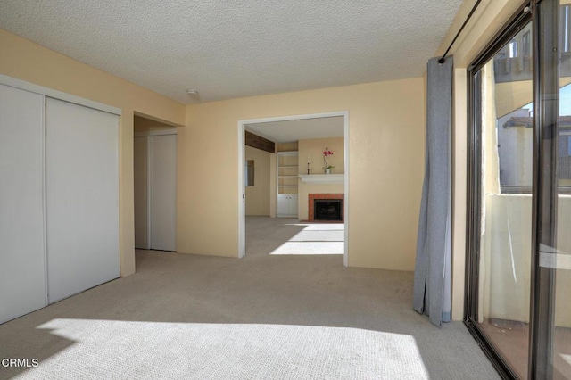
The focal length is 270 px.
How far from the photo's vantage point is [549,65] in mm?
1240

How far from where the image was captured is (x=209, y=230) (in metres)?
4.35

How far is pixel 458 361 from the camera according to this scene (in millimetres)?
1670

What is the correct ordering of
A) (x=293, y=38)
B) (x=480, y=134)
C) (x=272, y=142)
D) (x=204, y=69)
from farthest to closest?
(x=272, y=142) > (x=204, y=69) > (x=293, y=38) > (x=480, y=134)

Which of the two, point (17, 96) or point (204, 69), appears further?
point (204, 69)

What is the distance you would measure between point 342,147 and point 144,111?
18.8 ft

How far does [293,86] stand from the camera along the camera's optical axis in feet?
12.0

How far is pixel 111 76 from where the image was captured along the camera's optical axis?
10.5 ft

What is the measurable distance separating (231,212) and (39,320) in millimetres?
2415

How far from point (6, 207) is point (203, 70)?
2189mm

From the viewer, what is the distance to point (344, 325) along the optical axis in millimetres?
2125

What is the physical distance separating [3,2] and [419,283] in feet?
12.4

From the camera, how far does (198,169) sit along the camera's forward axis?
4.38 metres

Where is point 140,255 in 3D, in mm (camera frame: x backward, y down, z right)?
(-4348, 1038, -2295)

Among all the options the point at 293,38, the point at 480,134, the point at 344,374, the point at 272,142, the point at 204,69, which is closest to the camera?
the point at 344,374

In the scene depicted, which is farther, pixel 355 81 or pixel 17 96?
pixel 355 81

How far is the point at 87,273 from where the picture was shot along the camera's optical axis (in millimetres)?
2955

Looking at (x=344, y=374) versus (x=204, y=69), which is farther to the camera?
(x=204, y=69)

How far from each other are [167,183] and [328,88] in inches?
117

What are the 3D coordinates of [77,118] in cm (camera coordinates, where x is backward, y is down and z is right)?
(-286, -75, -217)

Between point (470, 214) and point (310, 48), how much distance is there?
2.01 metres

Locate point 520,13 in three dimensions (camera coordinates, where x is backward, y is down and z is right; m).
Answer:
(-1.43, -0.92, 1.22)

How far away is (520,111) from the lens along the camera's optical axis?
59.8 inches
